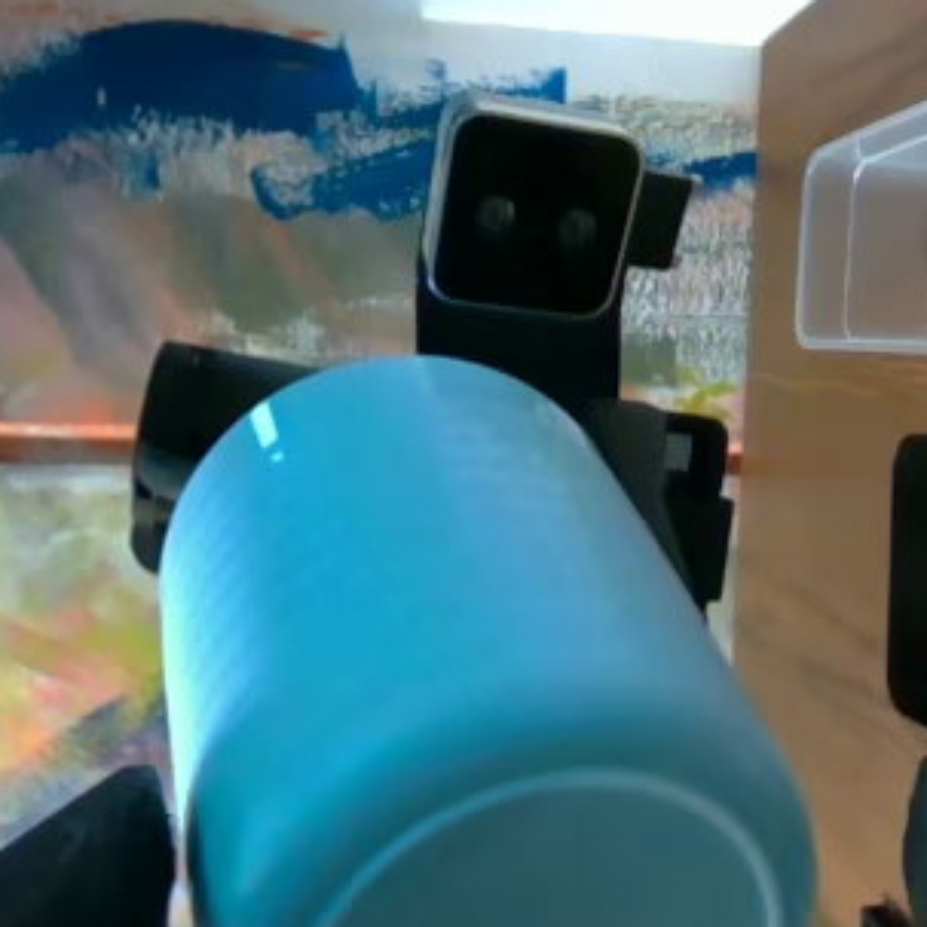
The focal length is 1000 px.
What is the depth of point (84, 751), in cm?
99.7
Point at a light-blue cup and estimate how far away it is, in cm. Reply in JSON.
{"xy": [497, 824], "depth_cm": 7.6}
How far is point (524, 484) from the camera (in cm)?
11.2
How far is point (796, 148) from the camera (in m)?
0.927
